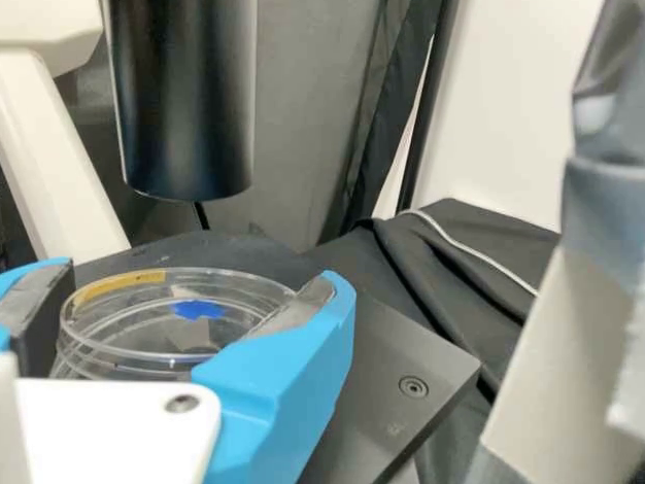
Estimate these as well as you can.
**Let me know the depth of the point at <161, 158>. [centimeters] Number only.**
14.2

**I'd like the distance from the camera to the dark stage at <406, 380>. [centimeters] Number only.**
19.2

**Is the point at <369, 89> nearer the camera than the point at <600, 319>, or is it the reverse?**
point at <600, 319>

**What's the depth to the point at <46, 49> in centimeters? Number only.**
29.0

**Along the optical axis, what's the offset from the point at <218, 61> to the point at <440, 138> in centimeters? Number only.**
80.3

